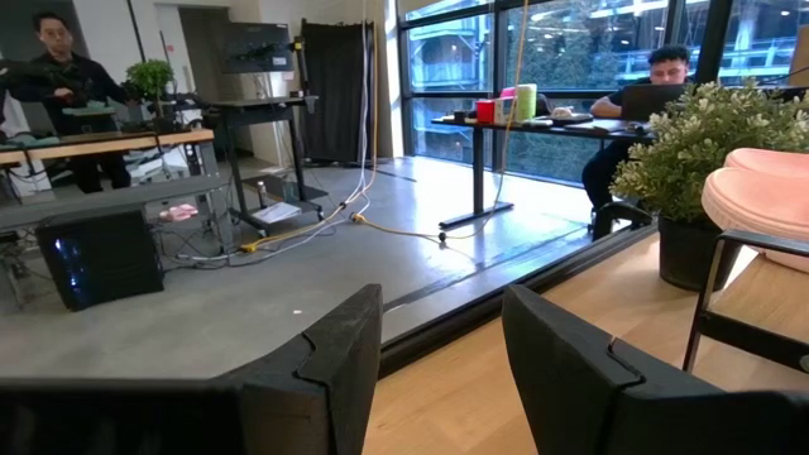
If someone blew on the light pink soft slide sandal near <746, 162> from the side facing the middle of the photo, which way would it drift in the image, left or right?
Answer:
Right
Which side should I shove the light pink soft slide sandal near <746, 162> from, right or left, so it slides out of the frame across the more distant side edge?
Answer:
Right
Which side border of the image, left or right, has less space between it and the potted plant near <721, 120>?
Answer:
Right
